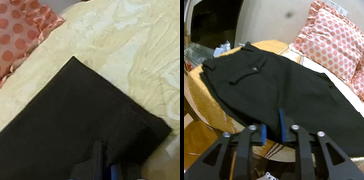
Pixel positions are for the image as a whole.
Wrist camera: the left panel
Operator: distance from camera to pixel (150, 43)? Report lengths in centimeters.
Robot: 18.7 centimeters
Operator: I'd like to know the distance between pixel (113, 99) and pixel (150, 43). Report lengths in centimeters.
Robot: 7.4 centimeters
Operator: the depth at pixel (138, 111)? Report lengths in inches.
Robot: 5.4 inches
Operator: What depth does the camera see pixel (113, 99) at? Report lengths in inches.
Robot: 6.4 inches
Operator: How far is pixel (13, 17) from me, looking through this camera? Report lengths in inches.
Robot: 17.7 inches
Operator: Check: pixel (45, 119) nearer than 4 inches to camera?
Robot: no
